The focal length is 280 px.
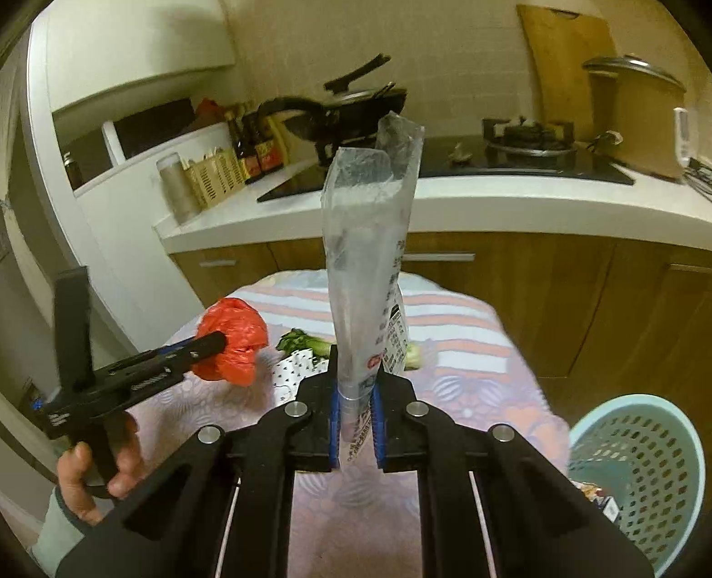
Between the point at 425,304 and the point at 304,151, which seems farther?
the point at 304,151

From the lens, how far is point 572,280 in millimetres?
331

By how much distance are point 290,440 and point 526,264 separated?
15.51 inches

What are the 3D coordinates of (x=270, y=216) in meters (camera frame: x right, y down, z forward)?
(-0.145, -0.124, 0.451)

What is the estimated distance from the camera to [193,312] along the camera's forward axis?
75.6 cm

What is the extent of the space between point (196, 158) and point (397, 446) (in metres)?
0.934

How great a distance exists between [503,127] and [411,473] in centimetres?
64.7

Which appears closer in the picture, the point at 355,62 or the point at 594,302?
the point at 594,302

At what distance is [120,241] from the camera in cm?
52.2

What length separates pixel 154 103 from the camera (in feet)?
2.392

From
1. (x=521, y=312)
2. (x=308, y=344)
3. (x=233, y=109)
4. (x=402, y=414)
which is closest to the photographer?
(x=402, y=414)

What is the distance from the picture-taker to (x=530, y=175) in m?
0.331

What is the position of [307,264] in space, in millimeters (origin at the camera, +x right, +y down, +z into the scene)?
(-89, -45, 511)

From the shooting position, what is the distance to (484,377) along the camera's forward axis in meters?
0.234

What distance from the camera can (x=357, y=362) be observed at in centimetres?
8.0

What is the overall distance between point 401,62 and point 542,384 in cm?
95.1

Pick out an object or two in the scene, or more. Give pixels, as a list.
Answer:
- clear printed plastic wrapper [368, 266]
- pale-blue perforated basket [639, 470]

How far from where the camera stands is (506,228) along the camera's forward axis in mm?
321
